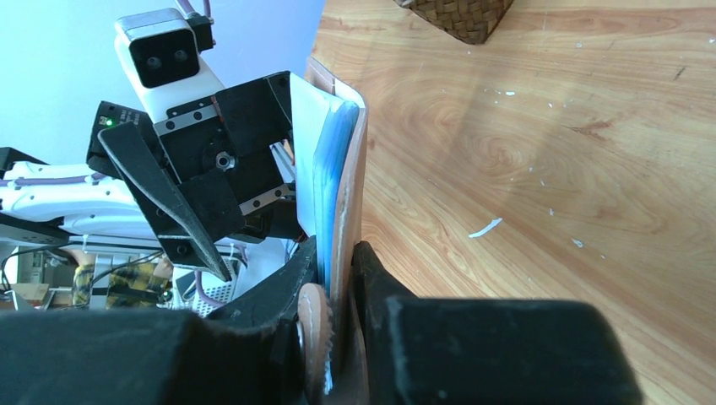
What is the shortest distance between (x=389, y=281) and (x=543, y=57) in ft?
0.780

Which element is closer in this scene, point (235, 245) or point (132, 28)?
point (132, 28)

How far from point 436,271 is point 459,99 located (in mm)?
155

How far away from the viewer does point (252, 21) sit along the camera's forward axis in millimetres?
688

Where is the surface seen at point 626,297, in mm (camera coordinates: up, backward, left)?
(-52, -193, -146)

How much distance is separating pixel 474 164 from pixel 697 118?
0.141 meters

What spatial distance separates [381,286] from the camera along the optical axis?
0.095 metres

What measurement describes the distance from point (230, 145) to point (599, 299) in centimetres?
26.2

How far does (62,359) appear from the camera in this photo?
3.1cm

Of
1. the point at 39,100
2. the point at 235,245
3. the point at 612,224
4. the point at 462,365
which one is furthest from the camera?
the point at 235,245

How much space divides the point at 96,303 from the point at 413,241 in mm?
792

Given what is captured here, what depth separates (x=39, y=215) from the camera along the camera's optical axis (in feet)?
1.398

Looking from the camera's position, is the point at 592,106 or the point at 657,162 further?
the point at 592,106

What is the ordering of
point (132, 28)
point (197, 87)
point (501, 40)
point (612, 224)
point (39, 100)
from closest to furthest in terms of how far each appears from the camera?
point (612, 224) < point (132, 28) < point (197, 87) < point (501, 40) < point (39, 100)

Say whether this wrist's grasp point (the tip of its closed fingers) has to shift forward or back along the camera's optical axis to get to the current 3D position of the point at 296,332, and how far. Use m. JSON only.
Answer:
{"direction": "back", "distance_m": 0.071}

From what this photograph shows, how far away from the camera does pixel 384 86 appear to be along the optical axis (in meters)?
0.444

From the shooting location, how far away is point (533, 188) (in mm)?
250

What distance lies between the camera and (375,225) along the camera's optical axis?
1.364ft

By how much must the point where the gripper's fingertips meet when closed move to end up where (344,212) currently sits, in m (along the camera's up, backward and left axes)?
(0.014, 0.040, -0.003)

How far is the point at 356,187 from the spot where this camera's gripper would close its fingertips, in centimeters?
3.9

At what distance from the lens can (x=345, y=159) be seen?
0.114 meters

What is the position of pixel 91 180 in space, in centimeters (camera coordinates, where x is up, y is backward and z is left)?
(2.2, -39.8, 29.1)

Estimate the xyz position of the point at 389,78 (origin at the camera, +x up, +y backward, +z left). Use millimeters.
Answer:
(147, -436, -43)

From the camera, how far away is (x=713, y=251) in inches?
6.53

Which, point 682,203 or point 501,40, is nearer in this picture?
point 682,203

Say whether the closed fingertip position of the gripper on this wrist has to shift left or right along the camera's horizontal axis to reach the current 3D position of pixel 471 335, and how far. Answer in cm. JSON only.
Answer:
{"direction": "right", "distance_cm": 1.6}

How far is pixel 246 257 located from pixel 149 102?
675mm
